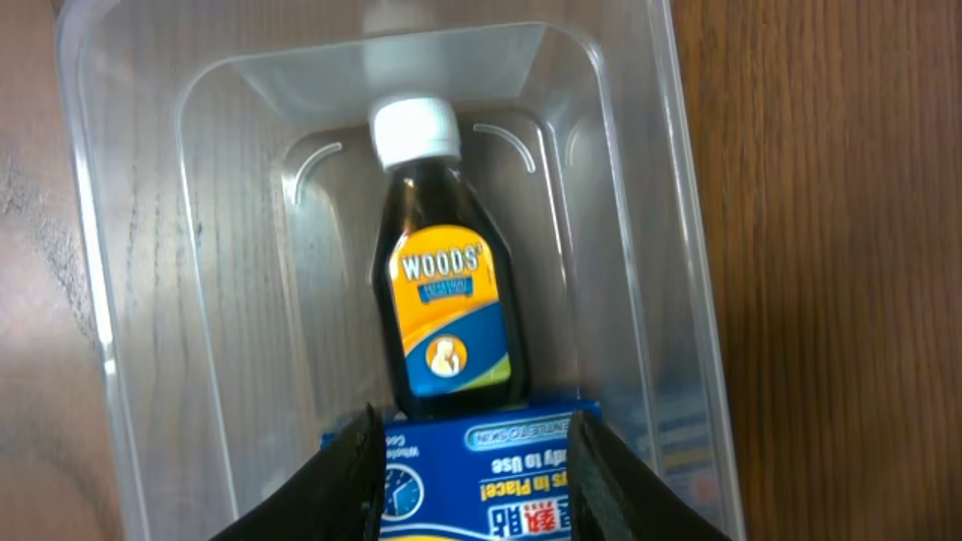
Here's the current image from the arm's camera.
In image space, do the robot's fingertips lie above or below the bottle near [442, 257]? below
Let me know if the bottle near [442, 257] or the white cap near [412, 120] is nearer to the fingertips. the bottle
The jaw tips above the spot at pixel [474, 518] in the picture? yes
